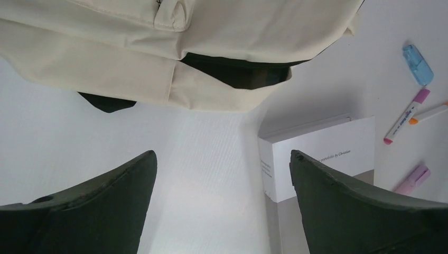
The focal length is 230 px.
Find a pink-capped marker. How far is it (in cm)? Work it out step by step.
Location: (420, 97)
Edges: (386, 143), (427, 88)
Size in the image = √((427 - 386)² + (143 - 88)²) = 69 px
Actual size ≈ 12.7 cm
Depth = focal length × actual size / size in the image = 230 × 12.7 / 69 = 42.3 cm
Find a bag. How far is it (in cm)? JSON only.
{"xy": [140, 50], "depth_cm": 23.3}
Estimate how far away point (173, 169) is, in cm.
29.4
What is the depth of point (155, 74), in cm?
24.4
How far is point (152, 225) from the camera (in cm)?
30.0
